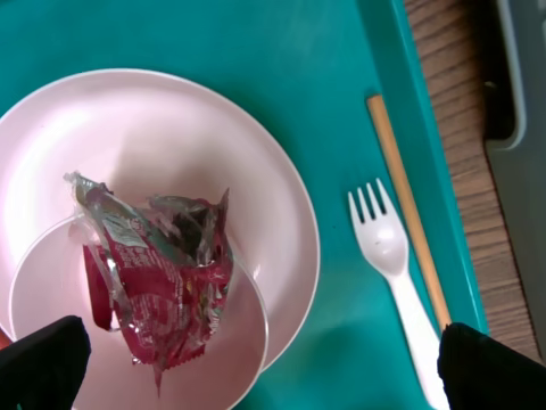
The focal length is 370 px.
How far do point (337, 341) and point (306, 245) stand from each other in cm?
7.4

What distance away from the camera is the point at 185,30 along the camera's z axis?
0.582 feet

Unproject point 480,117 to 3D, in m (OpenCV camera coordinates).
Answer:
(0.107, -0.045, 0.192)

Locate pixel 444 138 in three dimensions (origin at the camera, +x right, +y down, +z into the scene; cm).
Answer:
(9.0, -3.5, 19.5)

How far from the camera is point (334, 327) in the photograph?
22.4 centimetres

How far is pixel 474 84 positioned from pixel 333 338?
161 millimetres

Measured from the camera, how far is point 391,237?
0.203 metres

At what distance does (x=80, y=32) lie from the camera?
0.179m

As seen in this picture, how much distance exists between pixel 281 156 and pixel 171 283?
8.0 cm

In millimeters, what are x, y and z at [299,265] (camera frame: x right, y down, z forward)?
(14, 33, 198)

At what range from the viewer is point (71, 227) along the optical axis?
169 mm

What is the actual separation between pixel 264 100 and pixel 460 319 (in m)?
0.164

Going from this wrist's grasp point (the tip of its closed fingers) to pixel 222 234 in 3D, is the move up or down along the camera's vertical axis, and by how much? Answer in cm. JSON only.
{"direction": "up", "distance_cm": 2.3}

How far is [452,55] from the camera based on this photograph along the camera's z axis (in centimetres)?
18.3

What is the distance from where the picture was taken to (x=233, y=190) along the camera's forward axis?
19.7 cm

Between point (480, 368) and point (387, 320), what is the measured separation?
149mm

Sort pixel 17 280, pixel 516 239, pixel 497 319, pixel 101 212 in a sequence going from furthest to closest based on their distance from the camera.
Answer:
pixel 497 319 → pixel 516 239 → pixel 17 280 → pixel 101 212

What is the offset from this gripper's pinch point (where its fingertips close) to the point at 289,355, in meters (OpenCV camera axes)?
(0.013, 0.060, 0.135)

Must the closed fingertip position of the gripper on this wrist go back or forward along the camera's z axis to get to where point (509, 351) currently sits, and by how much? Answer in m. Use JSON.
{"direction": "back", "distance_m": 0.019}

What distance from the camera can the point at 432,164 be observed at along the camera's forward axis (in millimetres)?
183

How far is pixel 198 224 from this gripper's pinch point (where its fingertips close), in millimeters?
52

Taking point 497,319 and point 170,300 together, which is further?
point 497,319

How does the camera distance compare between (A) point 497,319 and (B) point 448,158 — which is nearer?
(B) point 448,158

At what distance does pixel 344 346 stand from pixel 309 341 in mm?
21

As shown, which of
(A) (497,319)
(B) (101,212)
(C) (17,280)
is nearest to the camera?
(B) (101,212)

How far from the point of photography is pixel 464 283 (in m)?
0.202

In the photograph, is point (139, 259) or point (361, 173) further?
point (361, 173)
